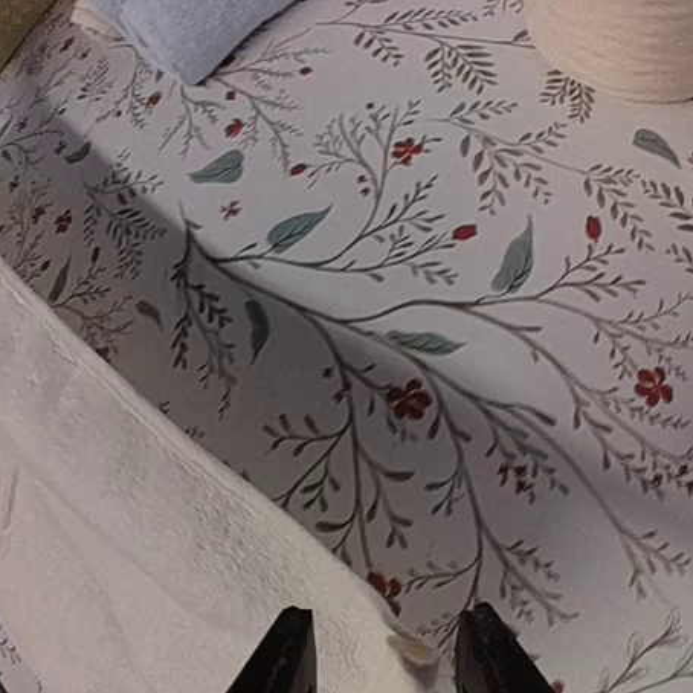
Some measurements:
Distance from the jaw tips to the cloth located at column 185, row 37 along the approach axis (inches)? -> About 8.5 in, forward only.
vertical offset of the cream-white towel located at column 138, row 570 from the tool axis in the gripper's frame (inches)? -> It's 3.4 in down in the gripper's frame.
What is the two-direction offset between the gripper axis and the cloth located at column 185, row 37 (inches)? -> It's 4.1 in left and 5.8 in up in the gripper's frame.
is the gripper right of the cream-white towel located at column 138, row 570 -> yes
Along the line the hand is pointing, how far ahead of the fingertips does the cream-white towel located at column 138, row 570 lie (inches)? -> 3.4 in forward.
